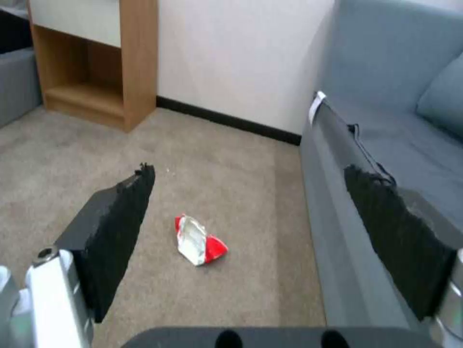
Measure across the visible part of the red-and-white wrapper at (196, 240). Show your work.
Real size ≈ 8.6 cm
Opposite edges: (184, 255), (205, 230)
Apparent size = √((205 - 184)² + (255 - 230)²) = 33 px
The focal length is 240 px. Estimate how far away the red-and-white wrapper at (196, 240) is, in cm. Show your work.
Distance from the camera = focal length × real size / apparent size = 240 × 8.6 / 33 = 62.5 cm
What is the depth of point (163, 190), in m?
0.819
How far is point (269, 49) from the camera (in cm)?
115.2
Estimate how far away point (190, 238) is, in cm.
63.3
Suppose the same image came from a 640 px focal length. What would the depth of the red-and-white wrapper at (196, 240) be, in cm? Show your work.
Distance from the camera = focal length × real size / apparent size = 640 × 8.6 / 33 = 166.8 cm
